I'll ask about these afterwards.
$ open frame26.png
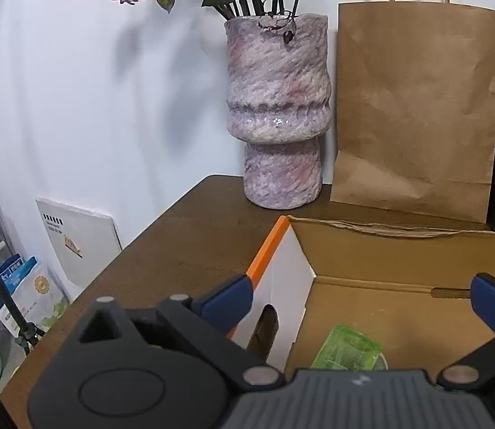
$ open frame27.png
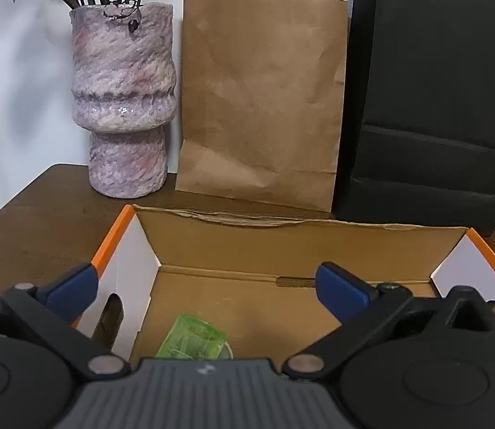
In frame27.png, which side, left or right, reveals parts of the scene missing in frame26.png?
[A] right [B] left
[A] right

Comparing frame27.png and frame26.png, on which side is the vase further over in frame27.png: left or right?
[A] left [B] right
[A] left

